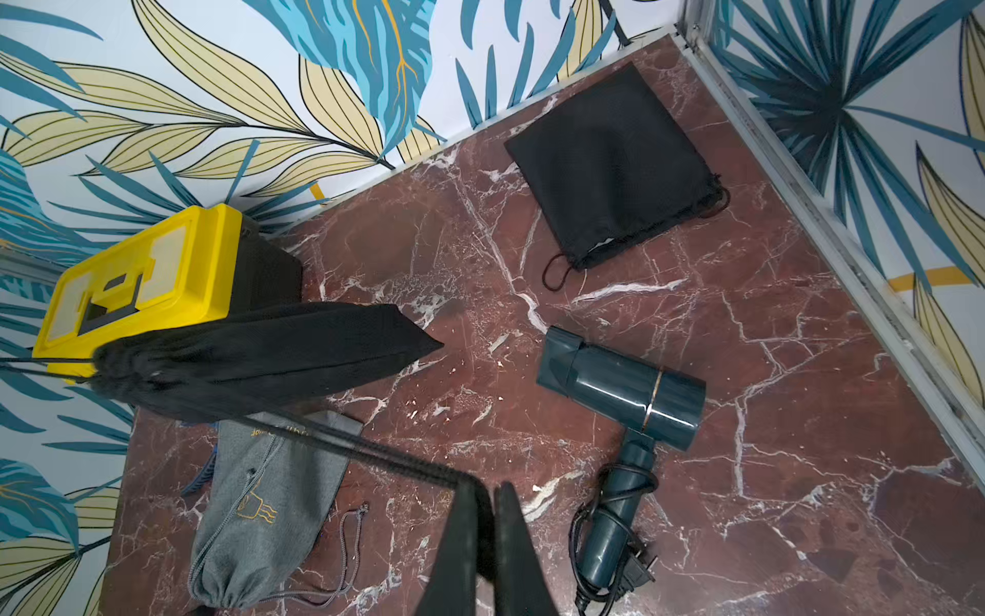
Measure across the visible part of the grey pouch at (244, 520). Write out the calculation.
Actual size ≈ 14.0 cm
Endpoints: (206, 509), (313, 542)
Apparent size = √((313 - 206)² + (542 - 509)²) = 112 px
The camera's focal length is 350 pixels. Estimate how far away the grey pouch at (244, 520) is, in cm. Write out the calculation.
Distance from the camera = focal length · actual size / apparent size = 350 · 14.0 / 112 = 43.8 cm
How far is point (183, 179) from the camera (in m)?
0.583
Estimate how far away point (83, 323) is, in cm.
49.9
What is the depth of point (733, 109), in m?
0.456
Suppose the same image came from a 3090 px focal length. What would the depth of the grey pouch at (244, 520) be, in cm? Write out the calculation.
Distance from the camera = focal length · actual size / apparent size = 3090 · 14.0 / 112 = 386.2 cm
